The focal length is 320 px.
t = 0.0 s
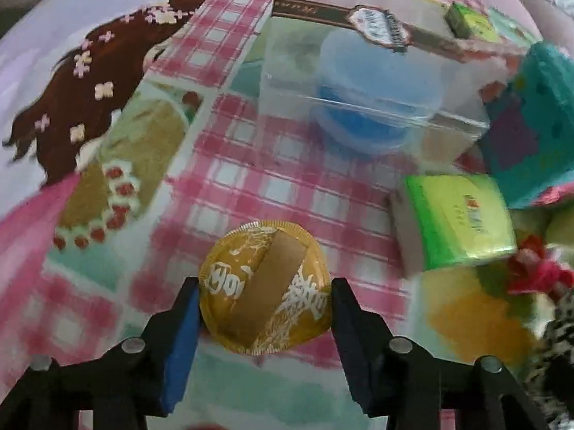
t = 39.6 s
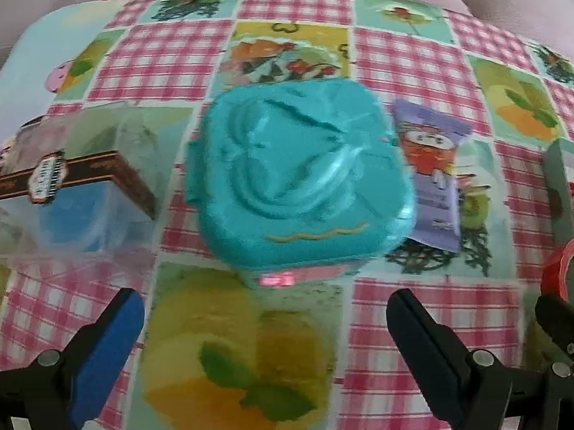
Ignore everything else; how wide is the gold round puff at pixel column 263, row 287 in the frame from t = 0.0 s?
Probably around 4.8 centimeters.
